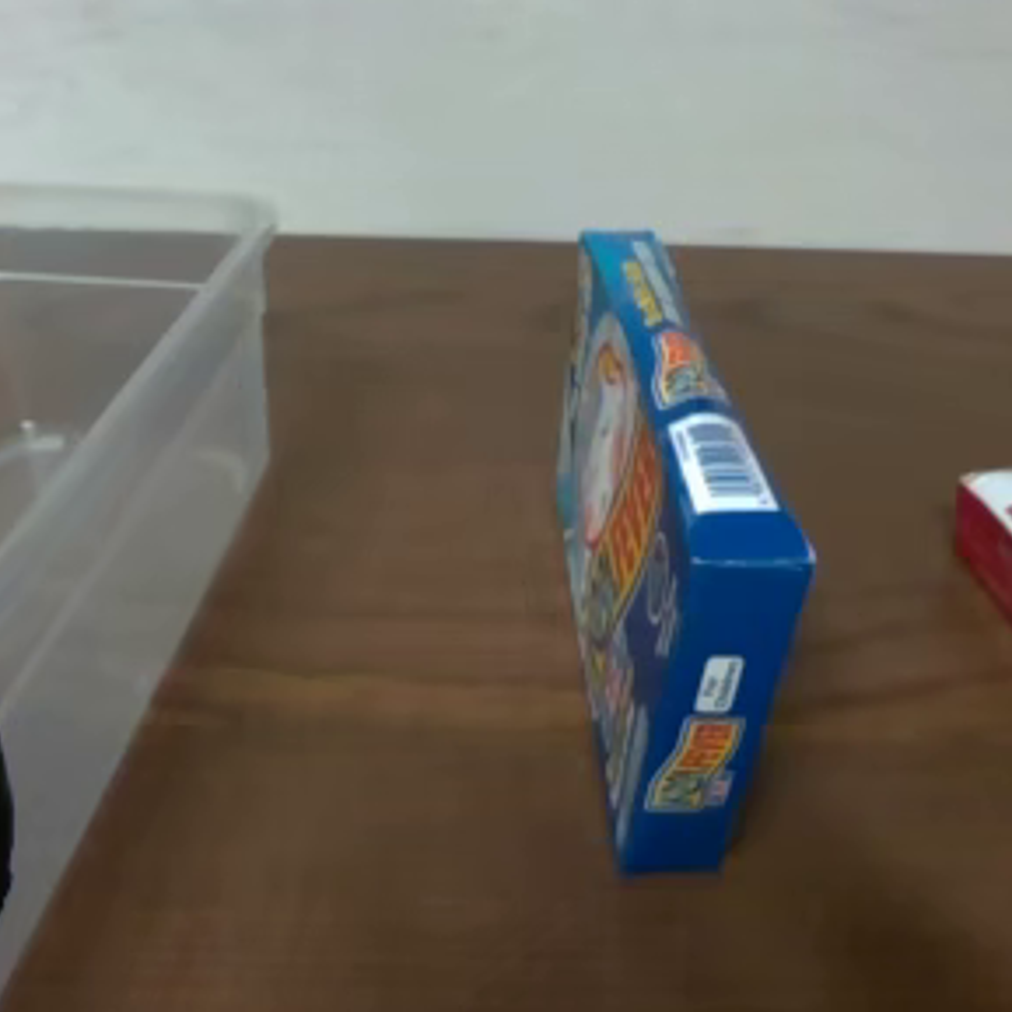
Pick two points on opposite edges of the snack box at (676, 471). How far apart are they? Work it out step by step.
Physical size ≈ 18.0 cm
Edge pixels: (642, 231), (728, 838)
Apparent size = √((728 - 642)² + (838 - 231)²) = 613 px
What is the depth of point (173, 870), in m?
0.280
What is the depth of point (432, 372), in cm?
49.6
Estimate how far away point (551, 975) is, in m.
0.259
